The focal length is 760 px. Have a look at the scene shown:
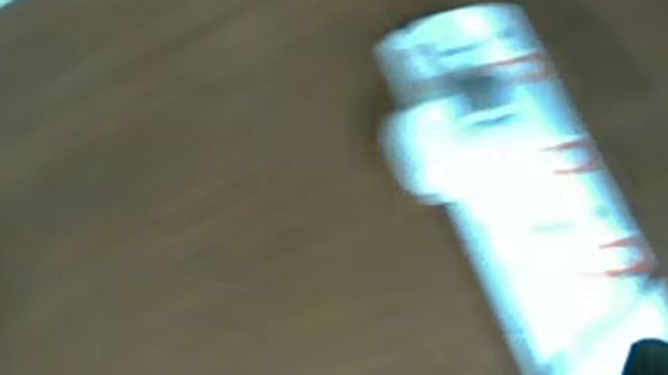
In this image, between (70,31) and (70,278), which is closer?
(70,278)

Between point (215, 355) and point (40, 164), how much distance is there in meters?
0.19

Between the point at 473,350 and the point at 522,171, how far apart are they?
98 millimetres

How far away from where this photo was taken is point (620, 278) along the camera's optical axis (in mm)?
376

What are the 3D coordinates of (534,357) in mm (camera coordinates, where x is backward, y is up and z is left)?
(-403, -84, -99)

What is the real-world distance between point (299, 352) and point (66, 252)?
17.3 centimetres

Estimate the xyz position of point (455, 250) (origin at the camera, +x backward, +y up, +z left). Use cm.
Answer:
(-42.7, -3.3, -6.5)

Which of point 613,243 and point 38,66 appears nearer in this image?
point 613,243

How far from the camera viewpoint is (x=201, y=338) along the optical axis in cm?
45.2

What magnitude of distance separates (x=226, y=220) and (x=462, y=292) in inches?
5.74

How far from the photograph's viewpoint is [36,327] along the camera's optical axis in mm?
484

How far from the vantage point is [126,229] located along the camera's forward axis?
19.09 inches

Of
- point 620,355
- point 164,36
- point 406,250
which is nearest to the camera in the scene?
point 620,355

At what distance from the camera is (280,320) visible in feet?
1.45

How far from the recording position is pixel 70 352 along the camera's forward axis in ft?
1.55

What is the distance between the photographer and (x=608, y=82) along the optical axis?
1.404 ft

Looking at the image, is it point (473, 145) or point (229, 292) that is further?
point (229, 292)

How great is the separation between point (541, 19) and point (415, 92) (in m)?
0.09

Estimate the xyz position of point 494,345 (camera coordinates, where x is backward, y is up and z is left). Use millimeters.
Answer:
(-410, -80, -81)

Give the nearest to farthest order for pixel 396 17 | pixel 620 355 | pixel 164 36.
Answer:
pixel 620 355 < pixel 396 17 < pixel 164 36

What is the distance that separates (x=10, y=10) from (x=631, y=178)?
1.500 feet

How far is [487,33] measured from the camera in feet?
1.40

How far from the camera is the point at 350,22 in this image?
48.2 centimetres
